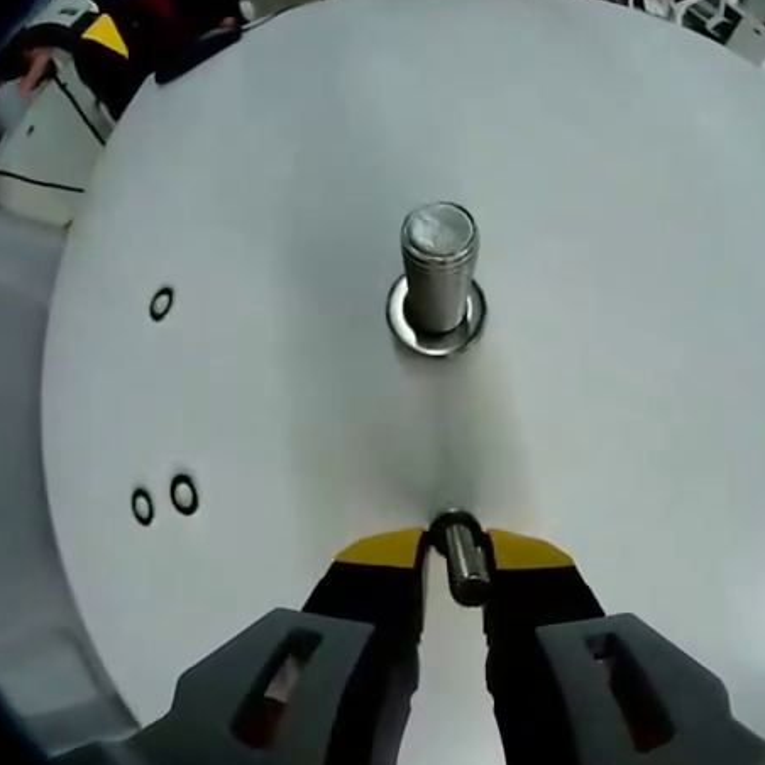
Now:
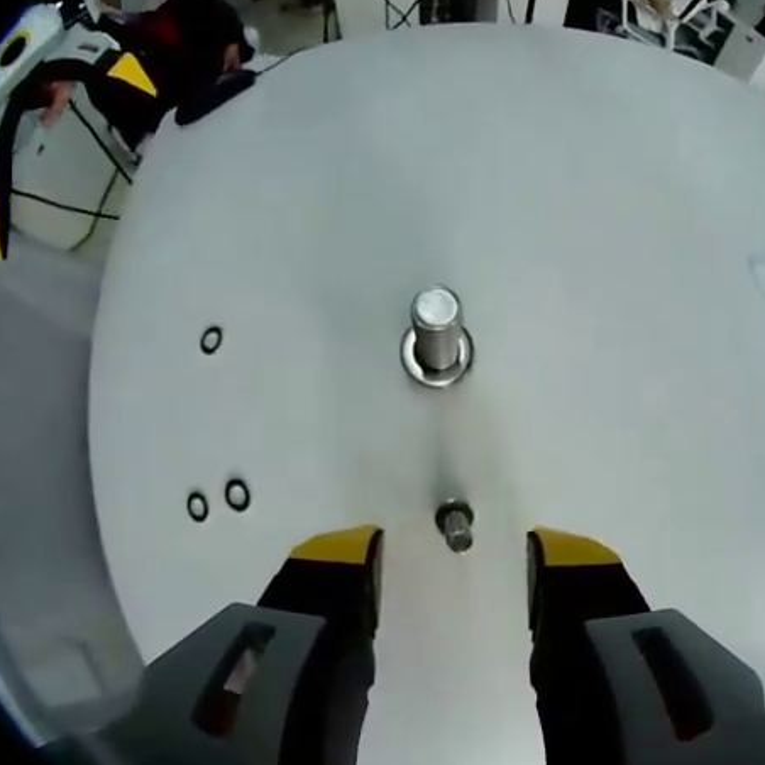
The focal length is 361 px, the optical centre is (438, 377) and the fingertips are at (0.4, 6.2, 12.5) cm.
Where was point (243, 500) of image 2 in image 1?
[190, 501]
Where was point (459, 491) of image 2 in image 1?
[462, 492]
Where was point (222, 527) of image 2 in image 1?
[168, 533]
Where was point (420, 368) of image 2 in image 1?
[413, 332]
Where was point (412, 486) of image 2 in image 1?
[399, 486]
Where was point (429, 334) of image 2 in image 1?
[431, 277]
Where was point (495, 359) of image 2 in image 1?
[507, 326]
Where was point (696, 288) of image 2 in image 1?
[726, 260]
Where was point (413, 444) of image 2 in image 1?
[402, 432]
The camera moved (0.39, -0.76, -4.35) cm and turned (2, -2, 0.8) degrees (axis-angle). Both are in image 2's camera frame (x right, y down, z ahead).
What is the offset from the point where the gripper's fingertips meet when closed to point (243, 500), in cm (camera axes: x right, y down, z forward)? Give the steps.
Match in image 1: (190, 501)
Lens distortion: too large to triangulate
Estimated depth ≈ 17.3 cm
Right of the camera ≈ -11.0 cm
Down from the camera ≈ 6.9 cm
From the fingertips = (right, down, depth) - fingertips = (-11.0, 6.9, 17.3) - (0.4, 6.2, 12.5) = (-11.4, 0.7, 4.8) cm
Between the fingers? no
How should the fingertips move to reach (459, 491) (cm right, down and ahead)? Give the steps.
Match in image 1: (462, 492)
Lens distortion: small
Without the rotation = (462, 492) rotated by (-2, 2, -0.8) degrees = (477, 506)
Shift in x = 477 - 459 = 18 px
Pixels from centre = 477 - 438 = 39 px
Depth = (focal length × move right - pixels from centre × move ahead) / shift = (361 × 0.39 - 39 × (-4.35)) / 18 = (140.79 - (-169.65)) / 18 = 310.44 / 18 = 17.2 cm
Right of the camera ≈ 1.1 cm
Down from the camera ≈ 5.7 cm
From the fingertips = (right, down, depth) - fingertips = (1.1, 5.7, 17.2) - (0.4, 6.2, 12.5) = (0.7, -0.5, 4.7) cm
Between the fingers? no
